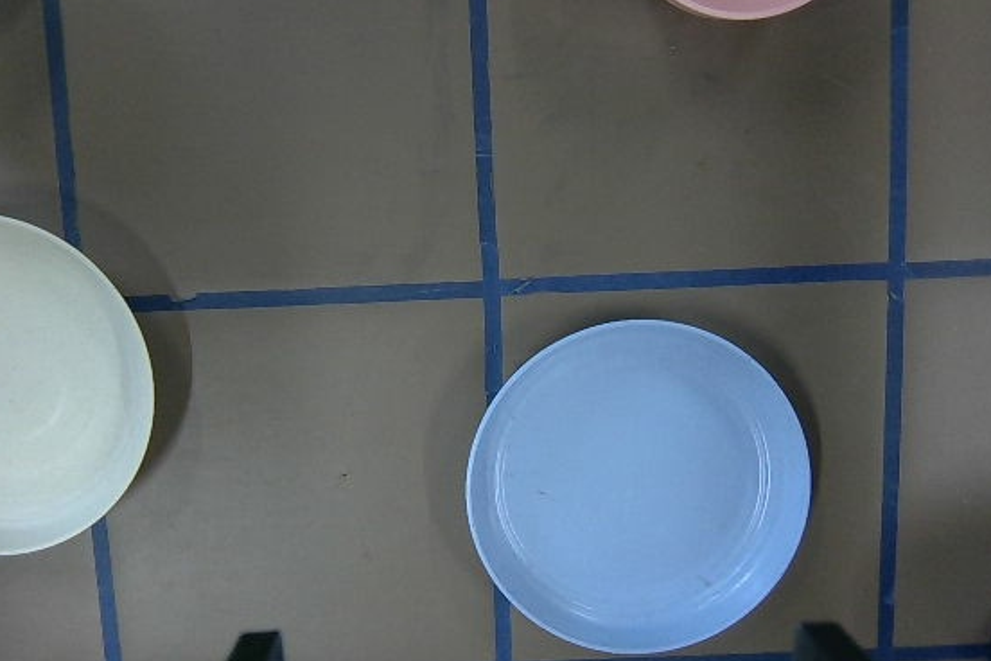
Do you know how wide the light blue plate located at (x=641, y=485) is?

20.0 centimeters

